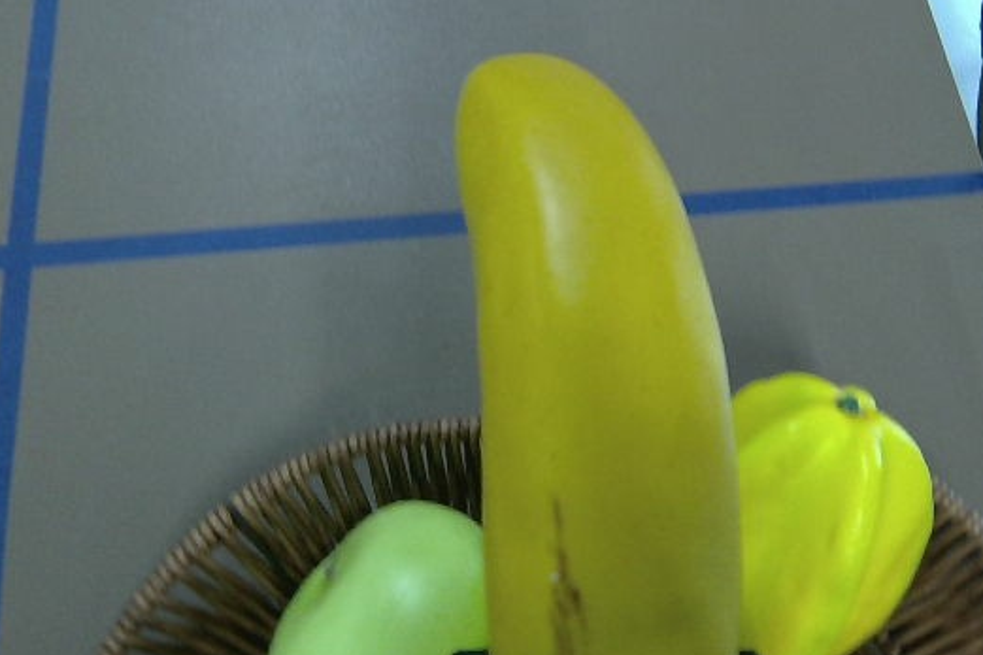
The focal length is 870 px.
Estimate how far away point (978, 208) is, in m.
0.36
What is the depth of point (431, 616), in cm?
21.1
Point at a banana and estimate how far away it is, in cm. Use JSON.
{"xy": [610, 472], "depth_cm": 13.3}
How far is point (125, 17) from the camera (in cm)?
36.4
